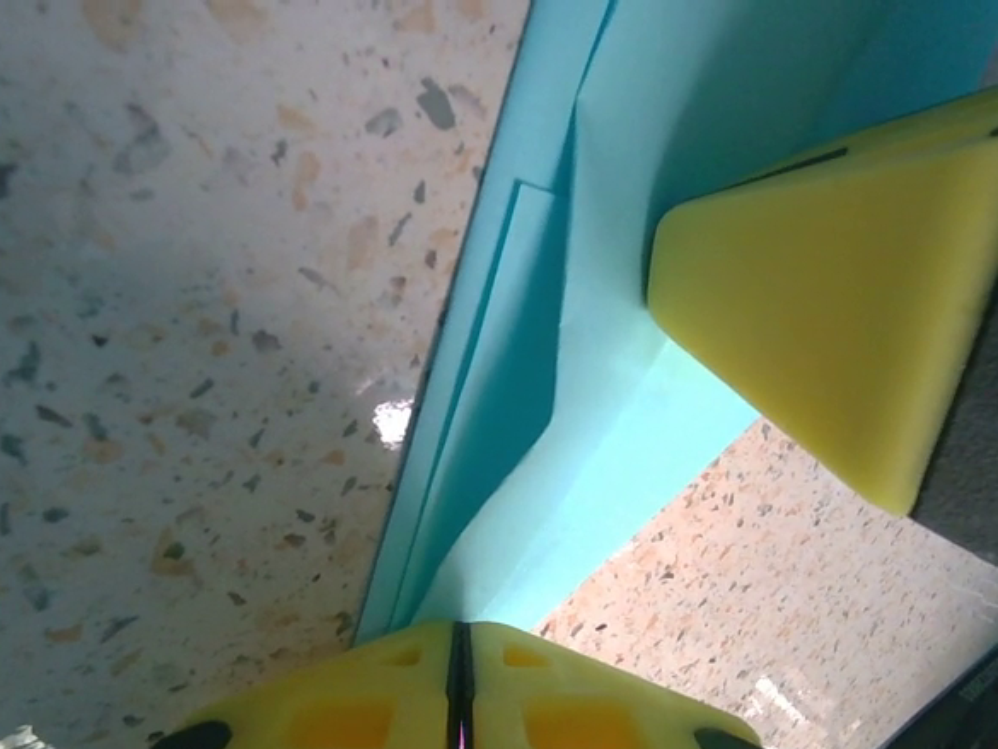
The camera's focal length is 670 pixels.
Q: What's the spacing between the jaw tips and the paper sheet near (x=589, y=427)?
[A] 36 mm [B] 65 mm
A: A
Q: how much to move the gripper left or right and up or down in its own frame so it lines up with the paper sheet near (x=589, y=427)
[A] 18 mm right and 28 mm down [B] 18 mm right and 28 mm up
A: B
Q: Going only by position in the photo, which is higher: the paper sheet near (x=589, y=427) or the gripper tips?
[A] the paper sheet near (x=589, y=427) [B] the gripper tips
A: A
